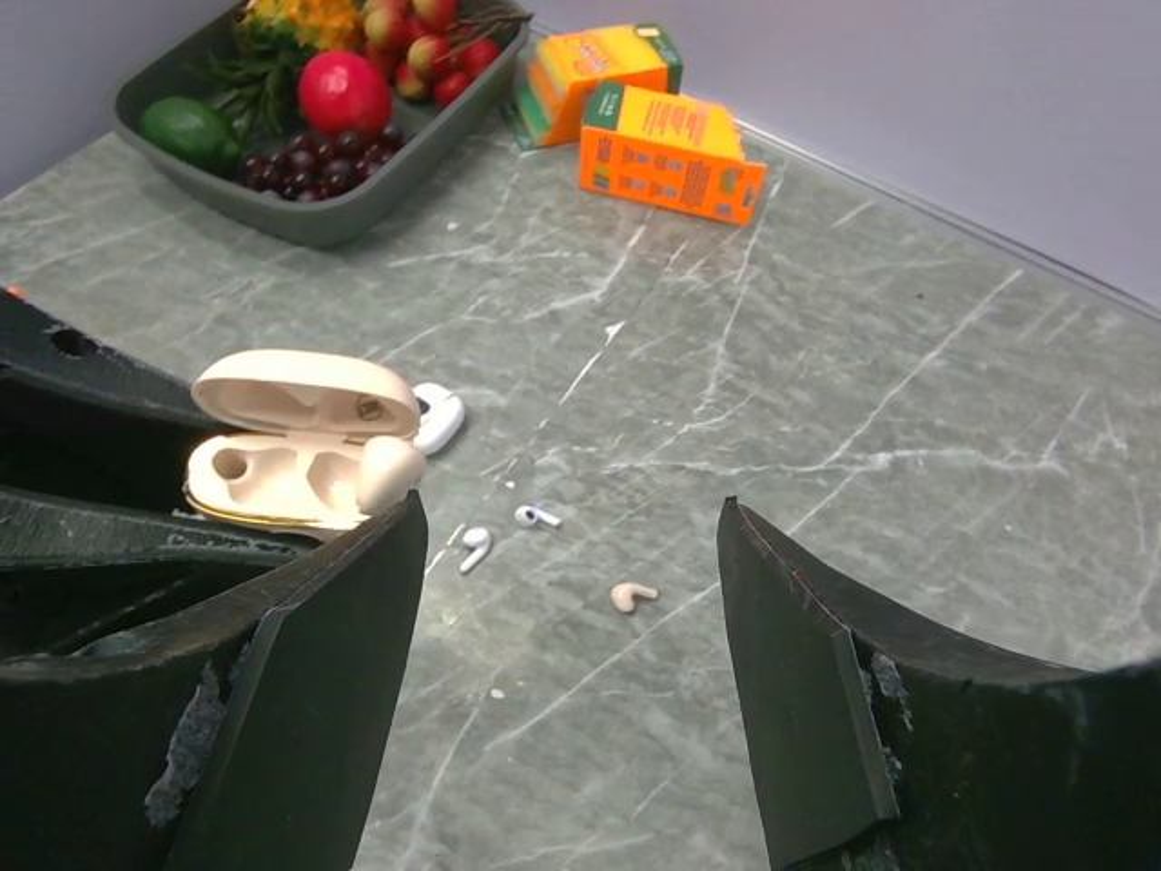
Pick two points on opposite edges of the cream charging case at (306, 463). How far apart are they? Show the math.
Physical span ≈ 4.2 cm
Edge pixels: (301, 532), (314, 353)
Span in the image = sqrt((314 - 301)^2 + (532 - 353)^2) = 179 px
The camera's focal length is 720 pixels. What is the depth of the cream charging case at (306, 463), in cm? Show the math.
Distance from the camera = focal length * physical span / span in the image = 720 * 4.2 / 179 = 16.9 cm
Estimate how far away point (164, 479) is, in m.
0.198
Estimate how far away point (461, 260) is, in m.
0.609
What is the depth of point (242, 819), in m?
0.076
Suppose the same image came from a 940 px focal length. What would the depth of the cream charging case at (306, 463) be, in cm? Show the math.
Distance from the camera = focal length * physical span / span in the image = 940 * 4.2 / 179 = 22.1 cm
